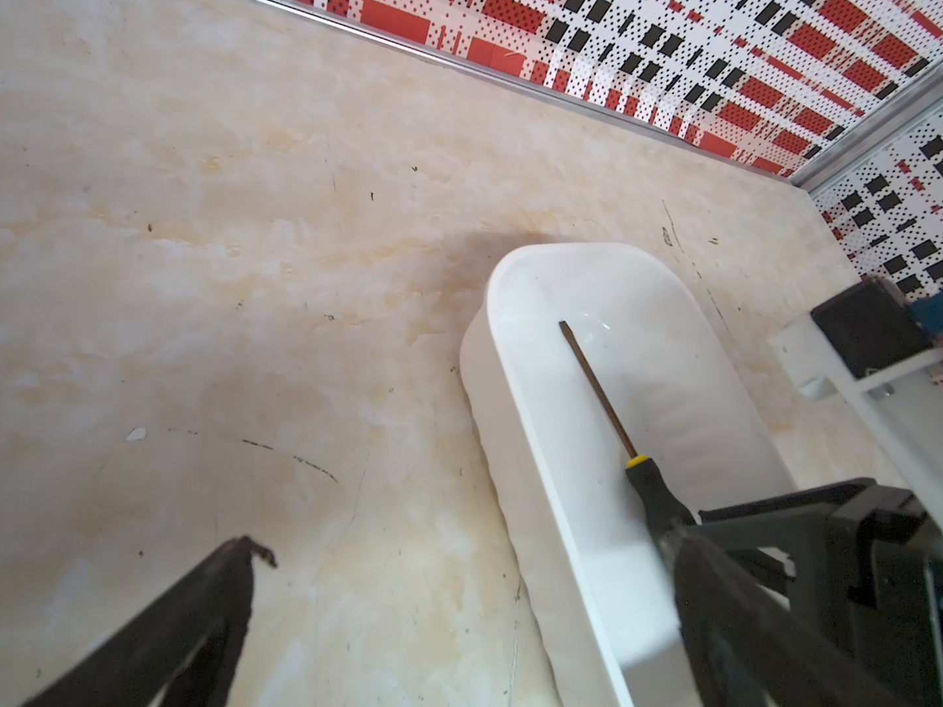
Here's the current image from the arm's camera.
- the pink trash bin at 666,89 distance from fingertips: Not in this picture.
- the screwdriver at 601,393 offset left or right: Right 3.9 inches.
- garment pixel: Not in this picture.
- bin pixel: 562,537
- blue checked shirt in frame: 0.
